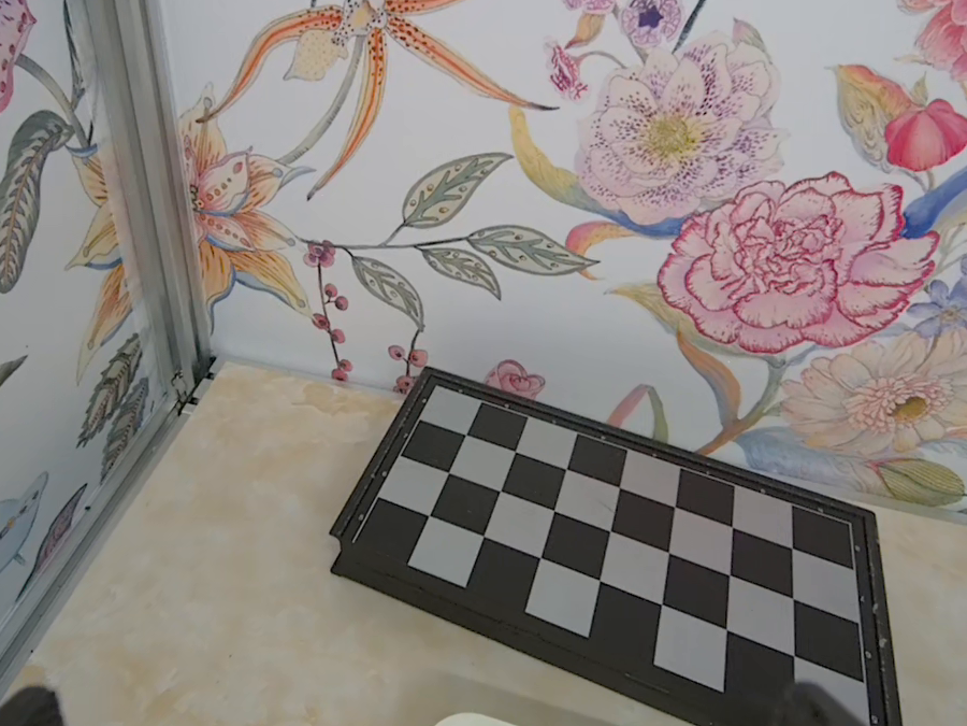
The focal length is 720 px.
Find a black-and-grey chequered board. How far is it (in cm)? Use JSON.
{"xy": [694, 583], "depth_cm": 42.1}
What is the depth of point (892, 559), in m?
0.485
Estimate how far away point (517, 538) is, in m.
0.438
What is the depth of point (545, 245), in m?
0.503
